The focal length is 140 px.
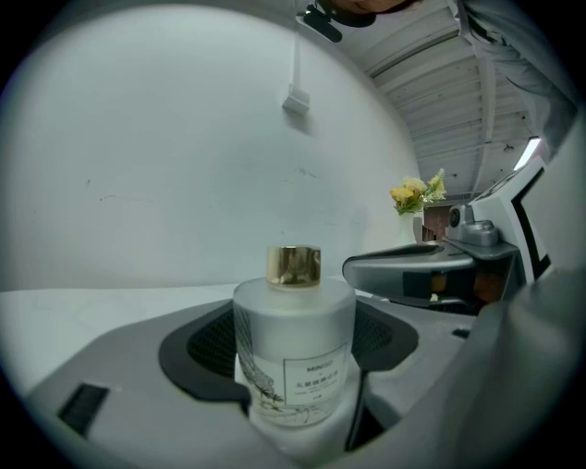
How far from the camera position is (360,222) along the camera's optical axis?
545 millimetres

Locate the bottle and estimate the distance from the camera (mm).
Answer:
[294, 354], 53 mm

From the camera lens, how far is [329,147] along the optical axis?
45.4 cm

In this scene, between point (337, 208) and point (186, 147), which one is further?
point (337, 208)

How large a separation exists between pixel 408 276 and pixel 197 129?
432 millimetres

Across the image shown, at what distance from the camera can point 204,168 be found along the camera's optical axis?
25.5 centimetres

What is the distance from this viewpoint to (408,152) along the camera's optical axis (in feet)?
3.84

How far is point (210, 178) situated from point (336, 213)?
391 millimetres

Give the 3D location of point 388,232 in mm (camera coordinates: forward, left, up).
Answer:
(715, -554, 10)

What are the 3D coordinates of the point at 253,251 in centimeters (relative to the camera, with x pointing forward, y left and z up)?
(31.9, 9.2, -3.9)

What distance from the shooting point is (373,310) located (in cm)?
6.1

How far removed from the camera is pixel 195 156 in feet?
0.80

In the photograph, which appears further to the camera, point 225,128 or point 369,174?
point 369,174

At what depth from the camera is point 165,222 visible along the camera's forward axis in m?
0.22

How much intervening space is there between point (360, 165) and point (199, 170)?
618mm

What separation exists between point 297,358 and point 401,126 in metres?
2.17

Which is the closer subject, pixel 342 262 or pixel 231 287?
pixel 231 287

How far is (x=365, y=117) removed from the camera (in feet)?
2.10
